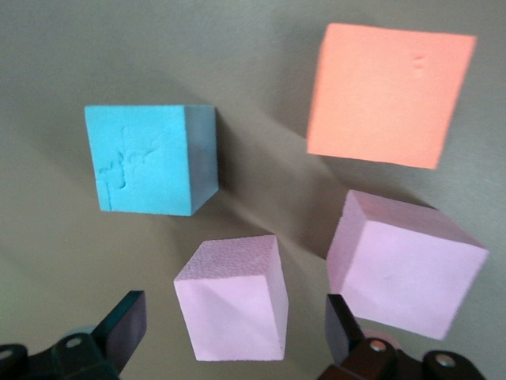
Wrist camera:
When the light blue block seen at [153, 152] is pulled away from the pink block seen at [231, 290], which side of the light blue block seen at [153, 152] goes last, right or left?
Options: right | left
right

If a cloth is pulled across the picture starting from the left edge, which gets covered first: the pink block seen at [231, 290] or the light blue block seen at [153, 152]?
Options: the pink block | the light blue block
the light blue block

